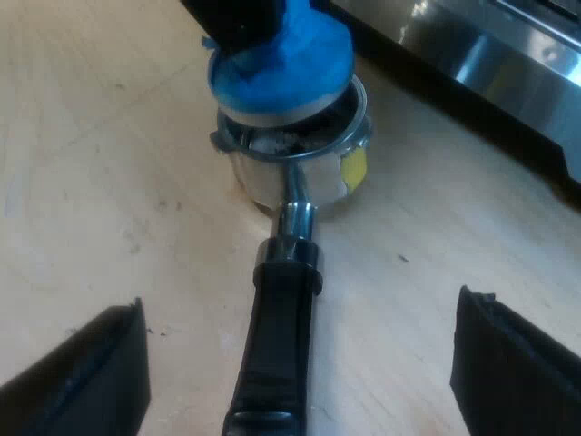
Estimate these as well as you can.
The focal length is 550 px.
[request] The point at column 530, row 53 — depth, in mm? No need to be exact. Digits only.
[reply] 229
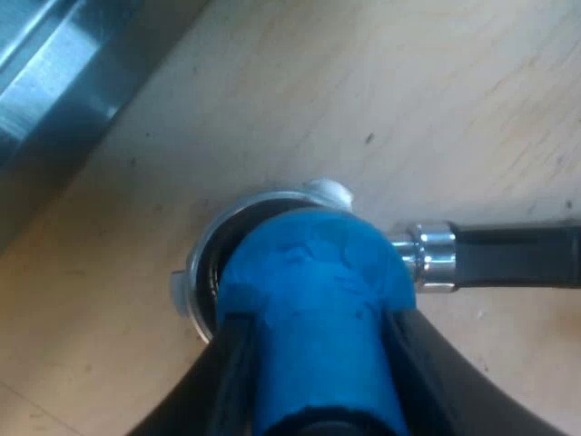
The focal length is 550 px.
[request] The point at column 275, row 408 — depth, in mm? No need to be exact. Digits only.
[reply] 85
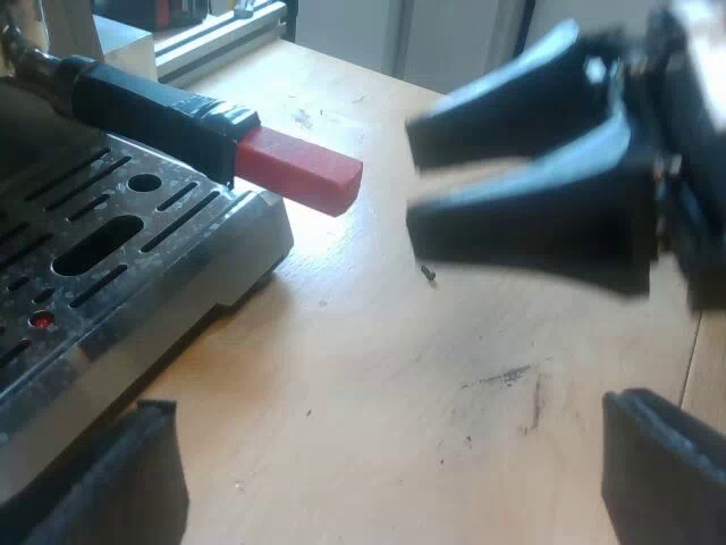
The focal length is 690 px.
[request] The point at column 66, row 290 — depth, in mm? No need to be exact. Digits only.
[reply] 333
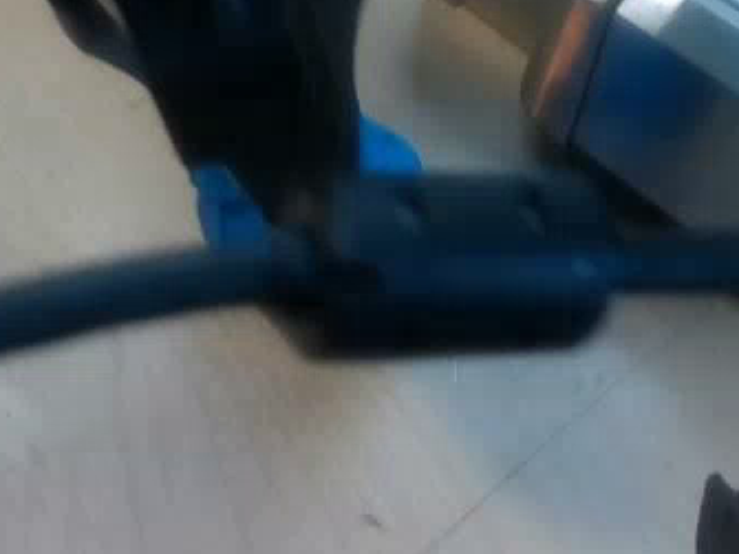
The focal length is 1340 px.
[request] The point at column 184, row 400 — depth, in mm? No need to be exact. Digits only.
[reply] 300
